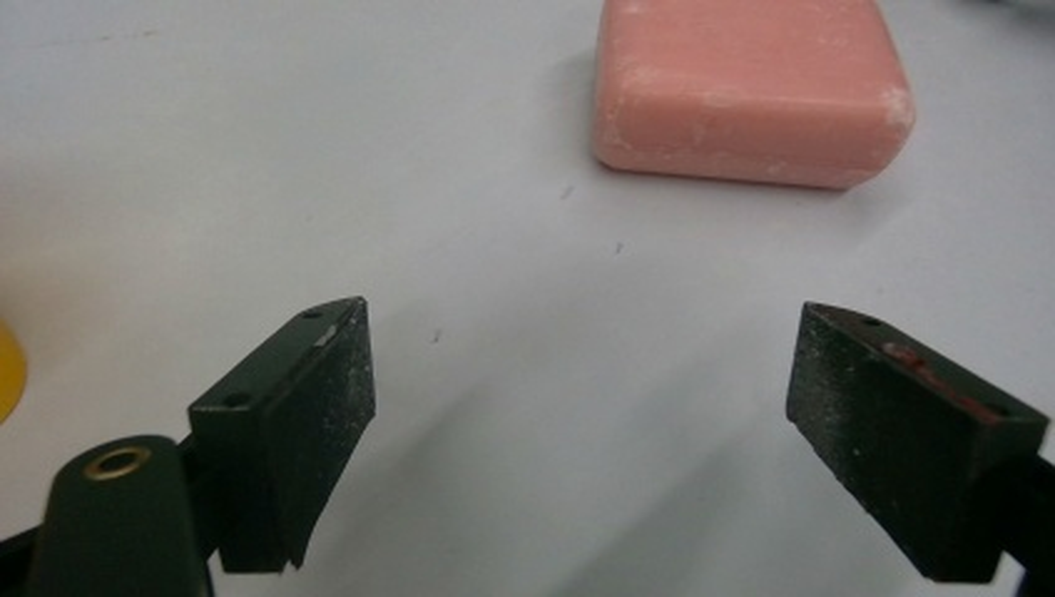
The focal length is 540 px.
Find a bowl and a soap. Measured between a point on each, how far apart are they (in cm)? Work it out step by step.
Bowl: pixel (8, 374), depth ≈ 11.4 cm
Soap: pixel (750, 93), depth ≈ 12.6 cm
Difference across the image ≈ 17.5 cm
Depth difference = 12.6 − 11.4 = 1.2 cm
Total distance = √(difference across the image² + depth difference²) = √(17.5² + 1.2²) = 17.5 cm
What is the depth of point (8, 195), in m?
0.144
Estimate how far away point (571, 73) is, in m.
0.172
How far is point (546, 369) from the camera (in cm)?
12.1
